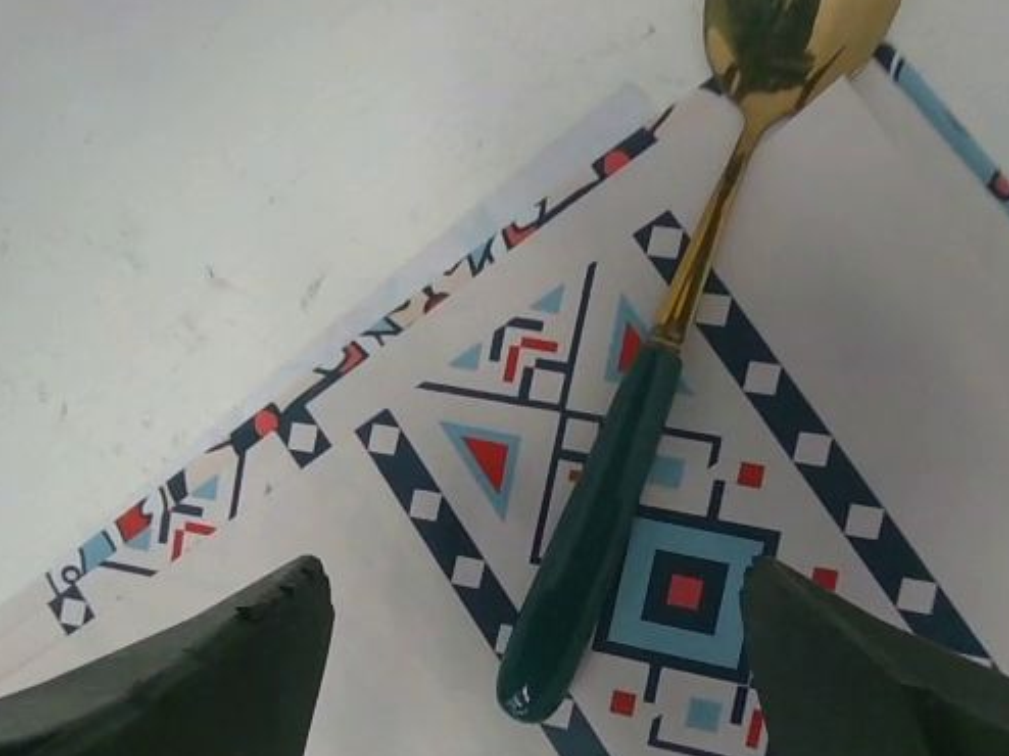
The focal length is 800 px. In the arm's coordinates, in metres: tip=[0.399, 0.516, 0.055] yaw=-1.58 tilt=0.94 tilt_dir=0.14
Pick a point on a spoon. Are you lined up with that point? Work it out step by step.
Spoon: at (779, 39)
Going straight down, the gripper lands at: (555, 567)
Gap right in the picture: about 0.046 m
Gap up in the picture: about 0.108 m
Picture right, in the arm's axes = (cos(yaw), sin(yaw)) = (cos(-1.58), sin(-1.58)) = (-0.009, -1.000)
Picture up, in the arm's axes = (-sin(yaw), cos(yaw)) = (1.000, -0.009)
Move = gap right * picture right + gap up * picture up = 0.046 * (-0.009, -1.000) + 0.108 * (1.000, -0.009) = (0.108, -0.047) m
New position = tip + move = (0.399, 0.516) + (0.108, -0.047) = (0.507, 0.469) m
Distance to move = sqrt(0.108^2 + (-0.047)^2) = 0.118 m
Lined up (within 0.02 m)? 0.118 >= 0.02, so no
